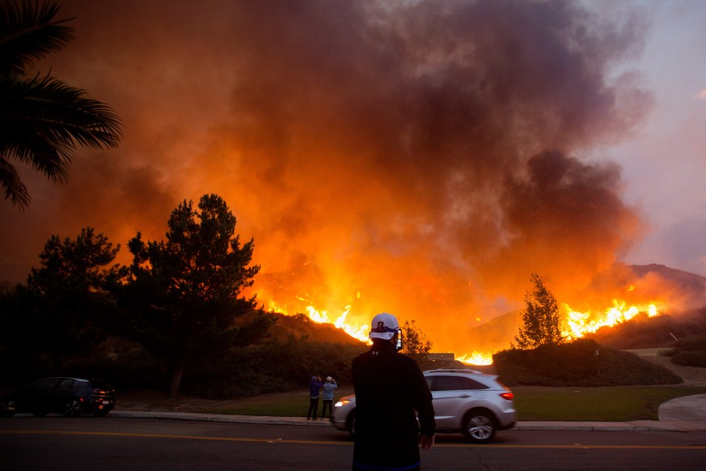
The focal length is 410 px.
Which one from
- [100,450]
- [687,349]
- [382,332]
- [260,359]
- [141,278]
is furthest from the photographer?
[687,349]

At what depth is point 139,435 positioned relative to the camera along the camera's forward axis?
36.8 feet

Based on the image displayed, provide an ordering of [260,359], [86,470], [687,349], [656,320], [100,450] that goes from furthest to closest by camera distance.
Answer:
[656,320] > [687,349] > [260,359] > [100,450] > [86,470]

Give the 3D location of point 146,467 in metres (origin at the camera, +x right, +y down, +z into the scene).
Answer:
(-3.74, 4.20, 7.38)

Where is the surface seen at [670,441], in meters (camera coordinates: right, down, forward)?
(8.21, 5.32, 10.51)

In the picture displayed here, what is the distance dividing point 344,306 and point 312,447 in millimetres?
52780

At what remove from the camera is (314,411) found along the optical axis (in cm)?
1619

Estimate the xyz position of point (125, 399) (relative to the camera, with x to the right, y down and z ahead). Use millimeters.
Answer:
(-13265, 9559, 23750)

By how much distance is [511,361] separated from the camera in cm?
3544

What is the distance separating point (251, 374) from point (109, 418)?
12.0 m

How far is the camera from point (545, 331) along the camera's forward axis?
3466cm

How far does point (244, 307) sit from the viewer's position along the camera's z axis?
24797 millimetres

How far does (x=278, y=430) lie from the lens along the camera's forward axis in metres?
13.3

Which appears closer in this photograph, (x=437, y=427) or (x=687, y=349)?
(x=437, y=427)

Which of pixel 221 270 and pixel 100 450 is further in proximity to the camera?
pixel 221 270

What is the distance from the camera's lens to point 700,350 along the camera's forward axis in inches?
1459

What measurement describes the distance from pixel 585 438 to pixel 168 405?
795 inches

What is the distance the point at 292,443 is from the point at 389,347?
8.75 m

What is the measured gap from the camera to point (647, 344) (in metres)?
52.8

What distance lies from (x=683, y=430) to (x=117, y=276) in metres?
27.4

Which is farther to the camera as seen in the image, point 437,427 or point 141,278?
point 141,278

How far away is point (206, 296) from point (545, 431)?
1873 centimetres

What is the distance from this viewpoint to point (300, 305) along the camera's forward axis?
62.3m
